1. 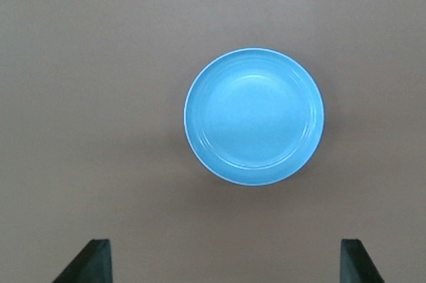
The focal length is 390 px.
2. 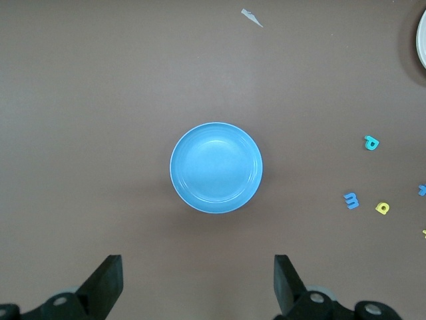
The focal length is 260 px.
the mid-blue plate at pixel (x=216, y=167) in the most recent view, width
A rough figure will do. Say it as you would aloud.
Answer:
twenty centimetres
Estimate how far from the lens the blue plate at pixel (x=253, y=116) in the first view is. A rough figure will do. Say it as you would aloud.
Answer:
fifty-seven centimetres
